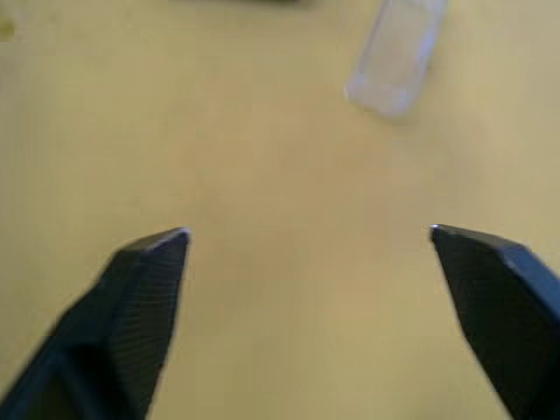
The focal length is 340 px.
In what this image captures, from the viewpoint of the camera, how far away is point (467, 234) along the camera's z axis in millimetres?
88

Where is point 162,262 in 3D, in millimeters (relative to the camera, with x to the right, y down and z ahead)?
(-28, 13, 81)

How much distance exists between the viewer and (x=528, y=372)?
0.06 metres

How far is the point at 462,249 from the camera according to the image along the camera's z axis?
3.40 inches

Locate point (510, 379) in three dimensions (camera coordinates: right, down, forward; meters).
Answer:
(0.045, 0.034, 0.068)

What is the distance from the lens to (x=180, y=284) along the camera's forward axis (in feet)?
0.32

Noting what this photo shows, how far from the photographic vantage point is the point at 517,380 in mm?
66

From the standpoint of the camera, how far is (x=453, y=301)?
0.300 feet

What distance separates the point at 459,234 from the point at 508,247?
0.61 inches

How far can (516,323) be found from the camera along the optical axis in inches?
2.59

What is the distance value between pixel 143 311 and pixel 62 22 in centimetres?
19.2

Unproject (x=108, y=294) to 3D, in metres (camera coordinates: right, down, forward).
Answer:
(-0.031, 0.016, 0.063)

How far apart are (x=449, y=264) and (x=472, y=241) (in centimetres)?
1.5

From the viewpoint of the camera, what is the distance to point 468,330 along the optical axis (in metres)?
0.08

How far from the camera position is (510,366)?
0.07 m

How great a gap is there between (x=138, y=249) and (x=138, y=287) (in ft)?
0.04
